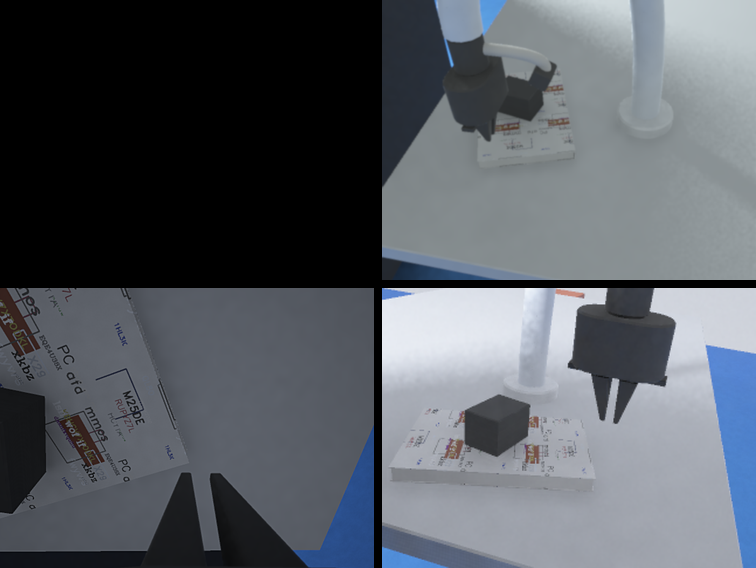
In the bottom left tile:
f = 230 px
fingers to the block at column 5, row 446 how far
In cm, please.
10.1 cm in a straight line.
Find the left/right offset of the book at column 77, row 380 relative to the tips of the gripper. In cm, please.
Best guess: 7.4 cm left.
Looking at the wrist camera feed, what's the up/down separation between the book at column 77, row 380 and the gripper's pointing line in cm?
Should be 3.1 cm up.
